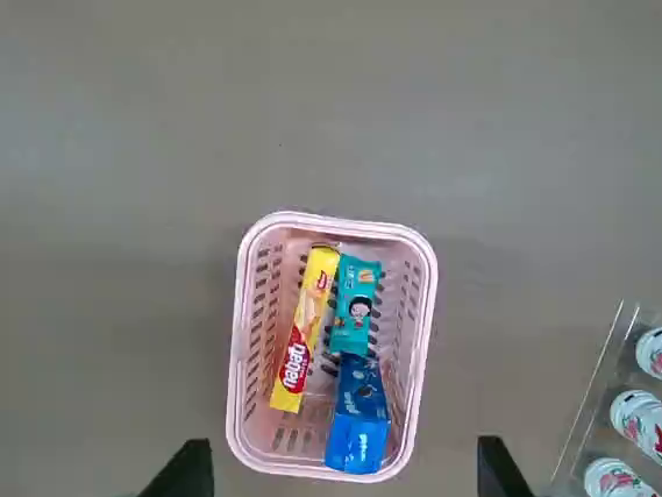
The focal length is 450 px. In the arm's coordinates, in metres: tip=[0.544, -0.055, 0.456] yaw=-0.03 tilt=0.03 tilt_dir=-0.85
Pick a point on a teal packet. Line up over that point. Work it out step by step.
Teal packet: at (357, 274)
Where the gripper would land: (361, 279)
Error right in the picture ≈ -0.005 m
Error up in the picture ≈ 0.008 m
Picture right, in the arm's axes = (cos(yaw), sin(yaw)) = (cos(-0.03), sin(-0.03)) = (1.000, -0.030)
Picture up, in the arm's axes = (-sin(yaw), cos(yaw)) = (0.030, 1.000)
Move = error right * picture right + error up * picture up = -0.005 * (1.000, -0.030) + 0.008 * (0.030, 1.000) = (-0.005, 0.008) m
New position = tip + move = (0.544, -0.055) + (-0.005, 0.008) = (0.539, -0.047) m
Length of the move = sqrt((-0.005)^2 + 0.008^2) = 0.009 m
Lined up before moving (within 0.02 m)? 0.009 < 0.02, so yes
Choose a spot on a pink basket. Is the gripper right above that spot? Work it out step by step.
Pink basket: at (272, 441)
Where the gripper would land: (361, 279)
Error right in the picture ≈ -0.104 m
Error up in the picture ≈ -0.177 m
Picture right, in the arm's axes = (cos(yaw), sin(yaw)) = (cos(-0.03), sin(-0.03)) = (1.000, -0.030)
Picture up, in the arm's axes = (-sin(yaw), cos(yaw)) = (0.030, 1.000)
Move = error right * picture right + error up * picture up = -0.104 * (1.000, -0.030) + (-0.177) * (0.030, 1.000) = (-0.109, -0.174) m
New position = tip + move = (0.544, -0.055) + (-0.109, -0.174) = (0.435, -0.229) m
Length of the move = sqrt((-0.109)^2 + (-0.174)^2) = 0.205 m
Lined up (within 0.02 m)? 0.205 >= 0.02, so no
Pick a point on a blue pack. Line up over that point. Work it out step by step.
Blue pack: at (355, 448)
Where the gripper would land: (361, 279)
Error right in the picture ≈ -0.006 m
Error up in the picture ≈ -0.150 m
Picture right, in the arm's axes = (cos(yaw), sin(yaw)) = (cos(-0.03), sin(-0.03)) = (1.000, -0.030)
Picture up, in the arm's axes = (-sin(yaw), cos(yaw)) = (0.030, 1.000)
Move = error right * picture right + error up * picture up = -0.006 * (1.000, -0.030) + (-0.150) * (0.030, 1.000) = (-0.010, -0.150) m
New position = tip + move = (0.544, -0.055) + (-0.010, -0.150) = (0.534, -0.205) m
Length of the move = sqrt((-0.010)^2 + (-0.150)^2) = 0.150 m
Lined up before moving (within 0.02 m)? 0.150 >= 0.02, so no
